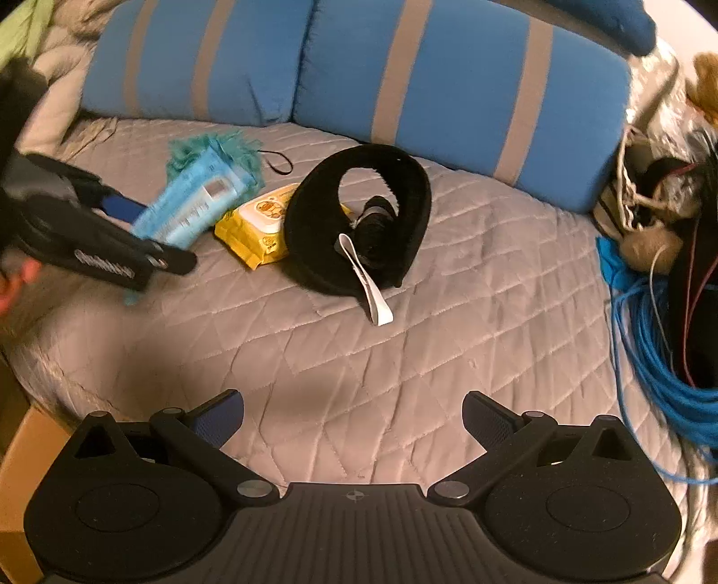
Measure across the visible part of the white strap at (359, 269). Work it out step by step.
True span ≈ 9.5 cm
Opposite edges: (343, 233), (385, 324)
Apparent span = sqrt((385 - 343)^2 + (324 - 233)^2) = 100 px
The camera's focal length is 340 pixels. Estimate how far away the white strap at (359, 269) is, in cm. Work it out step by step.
Distance from the camera = focal length * true span / apparent span = 340 * 9.5 / 100 = 32.3 cm
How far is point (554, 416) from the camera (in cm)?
26.0
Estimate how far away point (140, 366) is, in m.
0.251
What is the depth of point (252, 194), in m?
0.351
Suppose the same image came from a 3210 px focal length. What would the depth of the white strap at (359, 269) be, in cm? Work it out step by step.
Distance from the camera = focal length * true span / apparent span = 3210 * 9.5 / 100 = 304.9 cm
